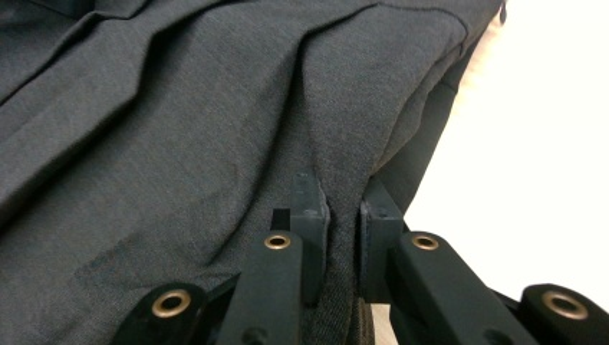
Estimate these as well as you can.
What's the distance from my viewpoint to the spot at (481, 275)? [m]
0.144 meters.
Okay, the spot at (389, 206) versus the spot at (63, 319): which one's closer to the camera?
The spot at (389, 206).
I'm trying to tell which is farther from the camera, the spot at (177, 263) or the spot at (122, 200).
The spot at (122, 200).
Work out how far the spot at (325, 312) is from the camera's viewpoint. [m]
0.082 meters.
